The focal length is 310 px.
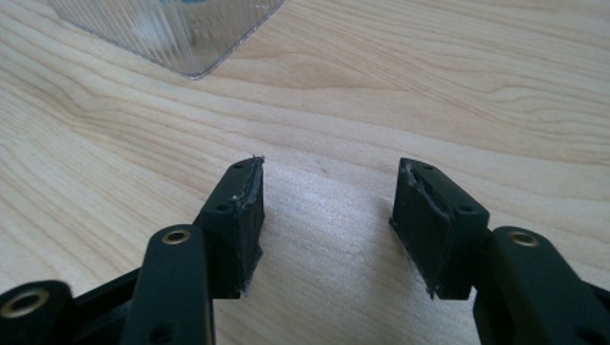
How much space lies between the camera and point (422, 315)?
9.5cm

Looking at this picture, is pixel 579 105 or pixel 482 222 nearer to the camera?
pixel 482 222

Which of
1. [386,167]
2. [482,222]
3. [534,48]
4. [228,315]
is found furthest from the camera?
[534,48]

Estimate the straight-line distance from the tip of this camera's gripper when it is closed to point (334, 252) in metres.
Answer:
0.022

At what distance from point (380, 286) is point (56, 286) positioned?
0.082m

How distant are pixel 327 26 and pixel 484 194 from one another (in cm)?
11.0

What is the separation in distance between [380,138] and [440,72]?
1.97 inches

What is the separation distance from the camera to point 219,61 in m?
0.146

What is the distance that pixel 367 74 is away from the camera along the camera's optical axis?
14.4 centimetres

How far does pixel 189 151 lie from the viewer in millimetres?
124

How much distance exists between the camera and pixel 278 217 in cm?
11.0

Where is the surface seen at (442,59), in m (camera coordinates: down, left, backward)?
(-0.054, -0.066, -0.149)

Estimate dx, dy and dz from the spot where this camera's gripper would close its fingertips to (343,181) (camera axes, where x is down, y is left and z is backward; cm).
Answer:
(-0.3, -0.6, -0.5)

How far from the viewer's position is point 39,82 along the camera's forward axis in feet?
0.467

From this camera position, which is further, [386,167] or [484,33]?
[484,33]

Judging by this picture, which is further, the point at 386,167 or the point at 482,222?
the point at 386,167

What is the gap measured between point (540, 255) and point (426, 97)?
92 mm

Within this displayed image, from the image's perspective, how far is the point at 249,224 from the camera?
77 mm

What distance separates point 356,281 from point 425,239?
32 mm

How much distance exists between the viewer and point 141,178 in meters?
0.118

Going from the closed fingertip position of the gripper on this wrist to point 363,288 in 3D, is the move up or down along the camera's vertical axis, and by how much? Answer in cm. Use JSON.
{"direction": "down", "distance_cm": 3.0}

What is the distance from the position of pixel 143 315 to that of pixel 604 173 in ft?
0.521

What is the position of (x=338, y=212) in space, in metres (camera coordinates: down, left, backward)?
(0.014, -0.012, -0.111)

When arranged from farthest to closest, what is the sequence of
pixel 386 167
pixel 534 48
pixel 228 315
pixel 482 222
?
pixel 534 48 > pixel 386 167 > pixel 228 315 > pixel 482 222

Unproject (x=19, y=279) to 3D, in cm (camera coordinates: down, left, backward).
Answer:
(3.5, 9.2, -10.0)

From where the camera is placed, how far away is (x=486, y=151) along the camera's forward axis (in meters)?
0.124

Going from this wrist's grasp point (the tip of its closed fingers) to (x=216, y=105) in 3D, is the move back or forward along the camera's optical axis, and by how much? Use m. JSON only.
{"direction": "forward", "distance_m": 0.023}
